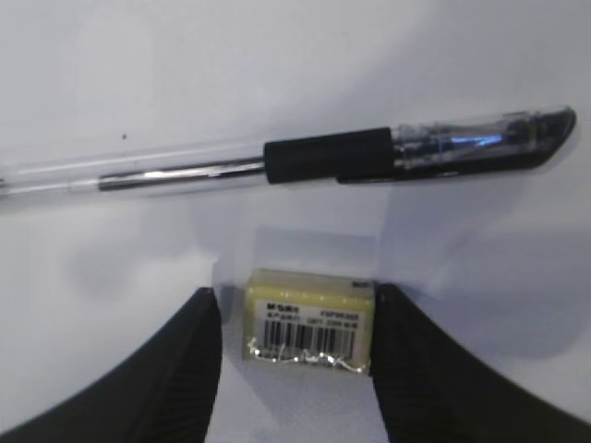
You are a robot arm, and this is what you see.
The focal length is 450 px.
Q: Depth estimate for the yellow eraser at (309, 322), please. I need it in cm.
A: 10.7 centimetres
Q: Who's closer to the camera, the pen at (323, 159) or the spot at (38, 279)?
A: the pen at (323, 159)
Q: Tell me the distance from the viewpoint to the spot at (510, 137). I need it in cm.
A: 9.7 centimetres
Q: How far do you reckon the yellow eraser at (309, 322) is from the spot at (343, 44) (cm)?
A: 6.4 centimetres
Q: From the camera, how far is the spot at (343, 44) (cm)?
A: 10.2 centimetres
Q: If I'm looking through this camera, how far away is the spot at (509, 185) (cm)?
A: 10.6 centimetres
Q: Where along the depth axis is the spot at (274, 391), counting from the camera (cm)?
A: 12.6 centimetres
